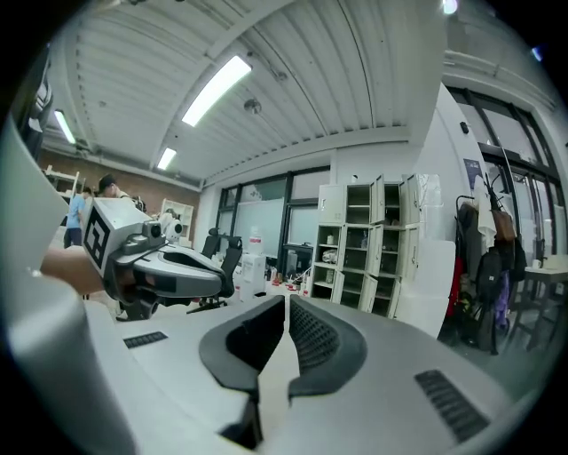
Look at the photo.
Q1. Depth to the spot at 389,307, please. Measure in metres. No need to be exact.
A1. 1.01 m.

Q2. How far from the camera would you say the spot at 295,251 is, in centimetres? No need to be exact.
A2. 258 cm.

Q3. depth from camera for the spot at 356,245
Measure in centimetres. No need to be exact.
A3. 155 cm.

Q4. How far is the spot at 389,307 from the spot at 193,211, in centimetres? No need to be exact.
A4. 572 cm.

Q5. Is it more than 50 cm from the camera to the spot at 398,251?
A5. Yes.

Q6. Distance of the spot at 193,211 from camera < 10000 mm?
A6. Yes.

